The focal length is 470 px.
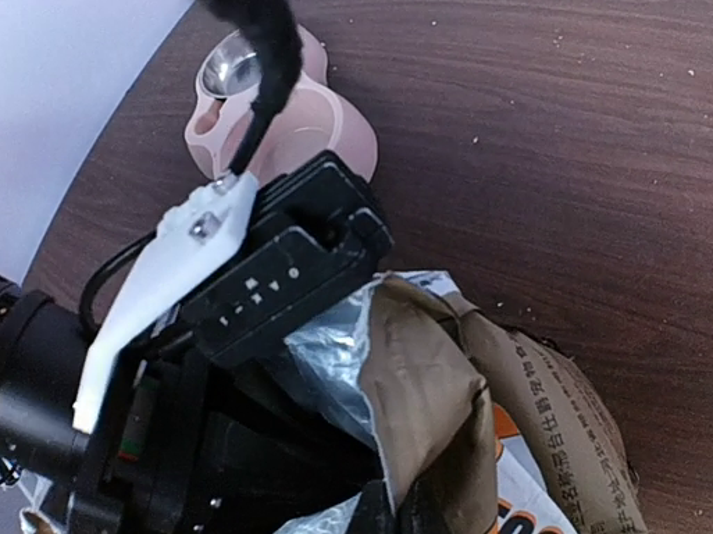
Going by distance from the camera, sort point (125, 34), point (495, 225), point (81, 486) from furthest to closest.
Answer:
point (125, 34) → point (495, 225) → point (81, 486)

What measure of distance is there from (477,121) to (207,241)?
35.7 centimetres

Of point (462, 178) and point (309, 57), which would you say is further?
point (309, 57)

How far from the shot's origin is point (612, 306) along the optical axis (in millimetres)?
301

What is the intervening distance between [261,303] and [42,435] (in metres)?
0.084

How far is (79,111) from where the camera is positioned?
2.134 feet

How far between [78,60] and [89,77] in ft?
0.116

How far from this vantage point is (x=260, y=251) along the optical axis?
9.5 centimetres

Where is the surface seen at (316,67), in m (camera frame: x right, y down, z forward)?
(-0.046, -0.215, 0.480)

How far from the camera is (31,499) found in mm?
436

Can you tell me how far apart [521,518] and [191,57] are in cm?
72.0

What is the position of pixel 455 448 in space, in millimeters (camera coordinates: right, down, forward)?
(22, 41, 100)

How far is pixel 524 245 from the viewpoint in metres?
0.343

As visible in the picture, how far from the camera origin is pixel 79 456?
0.374 ft

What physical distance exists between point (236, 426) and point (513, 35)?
45.3 cm

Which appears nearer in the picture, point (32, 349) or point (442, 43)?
point (32, 349)

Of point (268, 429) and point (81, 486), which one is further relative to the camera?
point (268, 429)

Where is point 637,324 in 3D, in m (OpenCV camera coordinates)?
(0.196, 0.042, 0.289)

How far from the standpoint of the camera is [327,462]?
0.509 ft

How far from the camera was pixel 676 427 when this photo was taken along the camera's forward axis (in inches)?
9.94

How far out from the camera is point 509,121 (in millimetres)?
389

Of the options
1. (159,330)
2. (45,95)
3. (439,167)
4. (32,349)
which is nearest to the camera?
(32,349)

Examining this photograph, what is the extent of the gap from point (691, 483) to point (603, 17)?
1.435 ft
